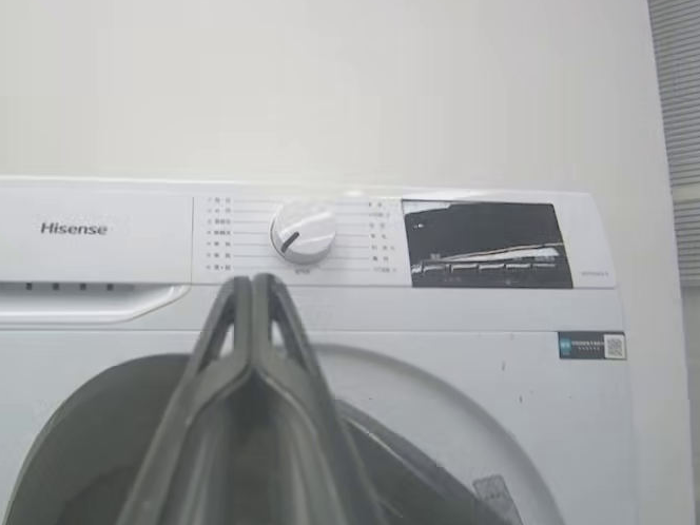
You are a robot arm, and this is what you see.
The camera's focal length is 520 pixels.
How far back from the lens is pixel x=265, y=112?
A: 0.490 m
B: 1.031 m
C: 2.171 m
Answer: B
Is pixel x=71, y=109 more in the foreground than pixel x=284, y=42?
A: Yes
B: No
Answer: A
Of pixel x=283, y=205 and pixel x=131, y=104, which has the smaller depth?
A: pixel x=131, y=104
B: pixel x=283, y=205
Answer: B
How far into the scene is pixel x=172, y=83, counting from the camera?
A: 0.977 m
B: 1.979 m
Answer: A
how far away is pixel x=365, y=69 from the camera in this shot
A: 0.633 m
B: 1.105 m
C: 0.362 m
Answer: B
